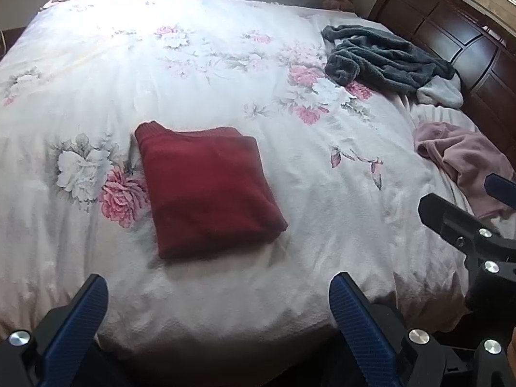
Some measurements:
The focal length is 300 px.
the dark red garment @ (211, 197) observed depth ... 53.6 centimeters.
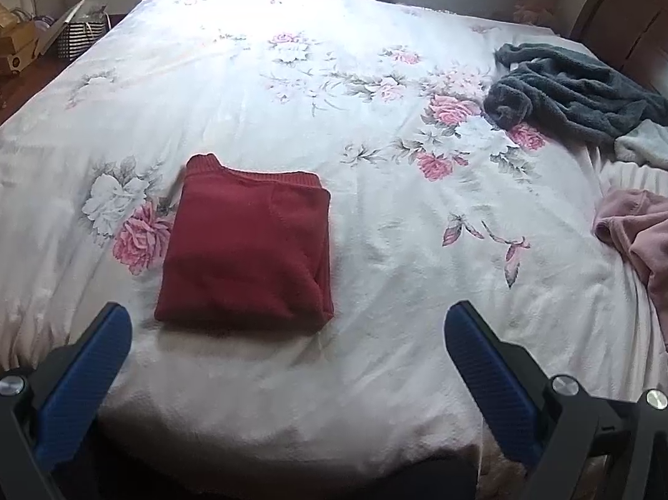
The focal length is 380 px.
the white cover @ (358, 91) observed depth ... 97.4 centimeters.
